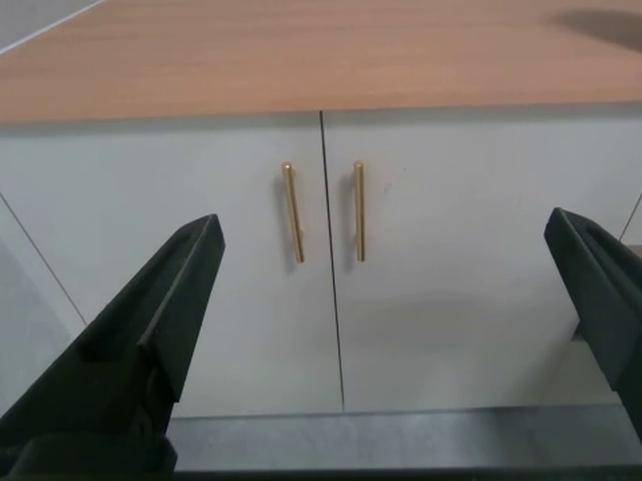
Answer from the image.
Input: Can you tell how far the cupboard doors located at <463, 307> is from the camera, in centimeters? Roughly is fine.
Output: 66
Input: how far behind the spot at pixel <393, 92>, depth-wise, is the spot at pixel <324, 167>, in centimeters? Roughly is fine.
Output: 7
Input: For the spot at pixel <47, 84> and the spot at pixel <355, 436>, whose distance to the camera is larger?
Output: spot at pixel <355, 436>
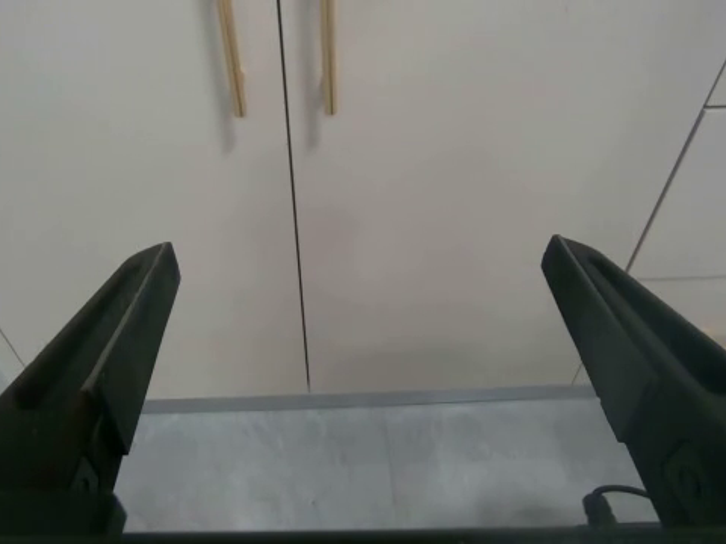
Input: Can you tell how far the double cabinet doors located at <291, 180> is from the camera, in centimeters? Roughly is fine.
Output: 50
Input: how far behind the spot at pixel <189, 166>, depth-wise, is the spot at pixel <493, 231>, in centimeters? Roughly is fine.
Output: 10
Input: For the spot at pixel <341, 438> and the spot at pixel <351, 290>, whose distance to the camera is larger?
Output: spot at pixel <341, 438>
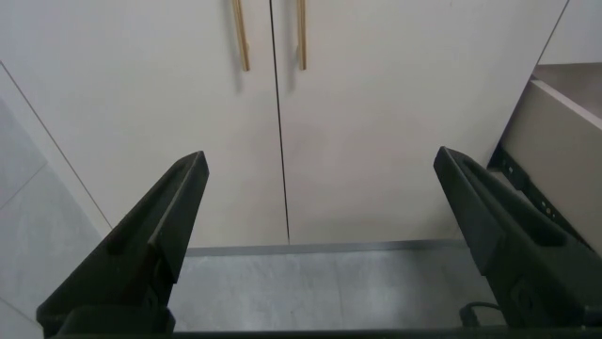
Input: Can you tell how far the closed cabinet doors located at <377, 112> is from the camera, in centimeters? Roughly is fine.
Output: 51
Input: For the spot at pixel <152, 113> and the spot at pixel <319, 164>, whose distance to the camera is larger?
Output: spot at pixel <319, 164>
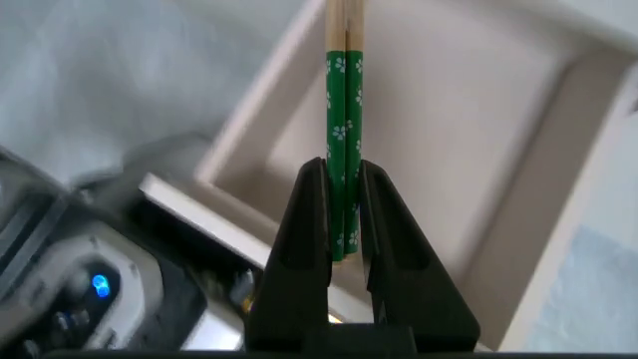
Input: Can you tell how far the spot at pixel <180, 110> is from the camera, in centimeters? Roughly is fine.
Output: 88
Input: For the spot at pixel <89, 146> and the open drawer located at <438, 130>, whose distance to the camera is larger?
Output: spot at pixel <89, 146>
